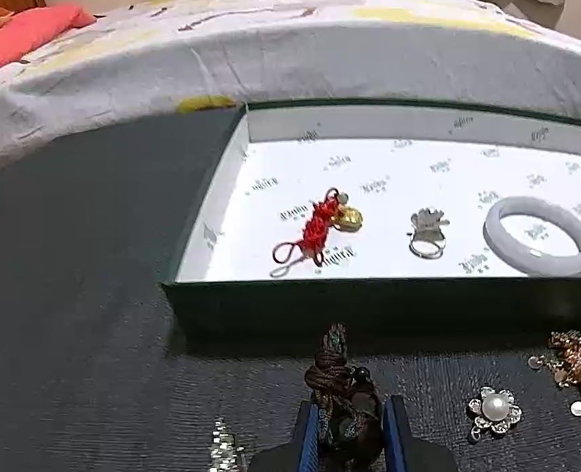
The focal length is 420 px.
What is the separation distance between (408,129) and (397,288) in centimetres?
21.3

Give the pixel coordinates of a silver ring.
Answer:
[427,235]

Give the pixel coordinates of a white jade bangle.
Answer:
(539, 238)

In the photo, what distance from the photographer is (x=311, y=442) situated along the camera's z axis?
0.09 meters

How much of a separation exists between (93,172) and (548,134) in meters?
0.42

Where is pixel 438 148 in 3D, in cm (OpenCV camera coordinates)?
(11.6, -7.4, 32.0)

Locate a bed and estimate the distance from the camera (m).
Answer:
(279, 43), 0.492 m

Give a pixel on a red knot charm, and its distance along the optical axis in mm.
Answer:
[316, 231], 223 mm

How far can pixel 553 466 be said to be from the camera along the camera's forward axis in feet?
0.38

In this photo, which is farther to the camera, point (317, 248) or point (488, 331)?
point (317, 248)

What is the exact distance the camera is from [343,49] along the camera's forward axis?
484mm

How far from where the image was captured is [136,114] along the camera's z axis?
0.53 m

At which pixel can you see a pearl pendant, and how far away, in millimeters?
(495, 411), 134 millimeters

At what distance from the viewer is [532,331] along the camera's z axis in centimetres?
16.8

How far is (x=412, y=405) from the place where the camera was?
14.7 centimetres

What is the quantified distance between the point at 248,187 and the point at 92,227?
0.386ft

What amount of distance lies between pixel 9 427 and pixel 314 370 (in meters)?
0.15

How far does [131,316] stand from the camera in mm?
203

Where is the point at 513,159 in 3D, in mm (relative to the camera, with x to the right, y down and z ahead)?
(177, -69, 305)

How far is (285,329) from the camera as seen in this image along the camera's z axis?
17.4 centimetres

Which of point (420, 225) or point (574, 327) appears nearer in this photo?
point (574, 327)

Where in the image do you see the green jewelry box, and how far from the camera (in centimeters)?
(450,300), 15.6 centimeters

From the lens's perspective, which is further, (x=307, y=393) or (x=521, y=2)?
(x=521, y=2)
